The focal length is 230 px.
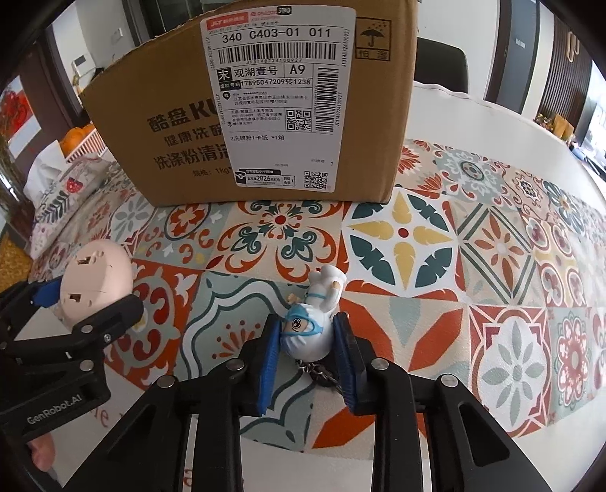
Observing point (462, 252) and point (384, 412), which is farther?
point (462, 252)

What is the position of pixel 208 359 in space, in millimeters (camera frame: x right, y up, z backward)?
(-60, -61, -127)

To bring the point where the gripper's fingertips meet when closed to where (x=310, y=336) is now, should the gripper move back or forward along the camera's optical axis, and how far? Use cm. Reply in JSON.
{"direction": "back", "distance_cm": 2.7}

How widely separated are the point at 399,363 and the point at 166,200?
9.17 inches

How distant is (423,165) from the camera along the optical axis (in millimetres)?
196

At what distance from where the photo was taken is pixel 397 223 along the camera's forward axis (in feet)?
0.538

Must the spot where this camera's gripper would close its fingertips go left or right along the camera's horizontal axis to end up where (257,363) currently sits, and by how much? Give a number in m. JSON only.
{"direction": "left", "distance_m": 0.019}

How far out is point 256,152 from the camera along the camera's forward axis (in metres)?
0.140

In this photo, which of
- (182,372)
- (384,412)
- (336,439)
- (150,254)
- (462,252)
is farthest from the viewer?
(150,254)

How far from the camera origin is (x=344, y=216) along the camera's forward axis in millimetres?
172

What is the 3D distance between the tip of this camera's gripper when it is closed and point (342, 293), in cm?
2.9

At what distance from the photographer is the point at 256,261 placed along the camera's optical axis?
15.9cm

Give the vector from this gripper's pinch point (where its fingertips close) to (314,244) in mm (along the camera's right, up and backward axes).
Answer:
(4, 48, -32)

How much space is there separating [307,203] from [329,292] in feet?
0.294

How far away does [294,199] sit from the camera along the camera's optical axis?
0.588 feet

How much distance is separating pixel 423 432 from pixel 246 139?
0.671ft

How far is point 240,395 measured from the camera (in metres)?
0.065

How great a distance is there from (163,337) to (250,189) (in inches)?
5.10

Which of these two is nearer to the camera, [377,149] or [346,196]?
[377,149]

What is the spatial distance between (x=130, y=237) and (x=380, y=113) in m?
0.245

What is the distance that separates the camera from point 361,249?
156 millimetres

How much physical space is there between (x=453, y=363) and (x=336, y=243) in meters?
0.111

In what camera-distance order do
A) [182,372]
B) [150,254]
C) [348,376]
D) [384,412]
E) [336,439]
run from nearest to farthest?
1. [384,412]
2. [348,376]
3. [336,439]
4. [182,372]
5. [150,254]

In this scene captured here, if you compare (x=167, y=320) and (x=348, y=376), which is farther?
(x=167, y=320)

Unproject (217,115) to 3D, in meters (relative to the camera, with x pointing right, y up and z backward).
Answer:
(-0.054, 0.088, -0.114)

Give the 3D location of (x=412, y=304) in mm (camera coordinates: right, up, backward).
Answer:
(65, -27, -132)

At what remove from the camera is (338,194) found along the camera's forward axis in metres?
0.168
